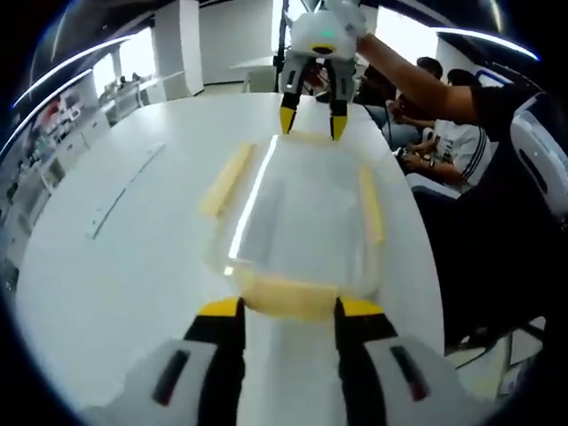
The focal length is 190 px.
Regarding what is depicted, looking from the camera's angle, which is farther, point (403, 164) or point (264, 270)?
point (403, 164)

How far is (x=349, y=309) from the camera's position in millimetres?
91

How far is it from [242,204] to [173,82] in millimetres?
4338

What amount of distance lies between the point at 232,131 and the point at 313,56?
288 mm

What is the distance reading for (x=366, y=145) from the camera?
0.41 m

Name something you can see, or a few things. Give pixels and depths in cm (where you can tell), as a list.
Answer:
- white table (115, 267)
- storage box (296, 217): 25.5 cm

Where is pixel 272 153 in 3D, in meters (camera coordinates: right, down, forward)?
(-0.029, -0.114, 0.351)

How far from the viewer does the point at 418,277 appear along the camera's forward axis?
0.651 feet

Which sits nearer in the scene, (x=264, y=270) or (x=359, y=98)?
(x=264, y=270)

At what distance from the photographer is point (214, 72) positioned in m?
3.53

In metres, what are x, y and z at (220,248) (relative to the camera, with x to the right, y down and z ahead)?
(-0.083, 0.045, 0.218)

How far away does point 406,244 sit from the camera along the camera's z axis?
23.3 centimetres

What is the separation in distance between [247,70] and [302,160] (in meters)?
2.17

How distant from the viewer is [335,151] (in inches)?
14.61

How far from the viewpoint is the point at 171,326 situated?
0.15 metres

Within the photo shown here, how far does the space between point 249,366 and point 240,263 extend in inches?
4.72

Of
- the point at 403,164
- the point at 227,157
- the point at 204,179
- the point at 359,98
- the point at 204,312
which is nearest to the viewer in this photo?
the point at 204,312

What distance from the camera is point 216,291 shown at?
184 millimetres
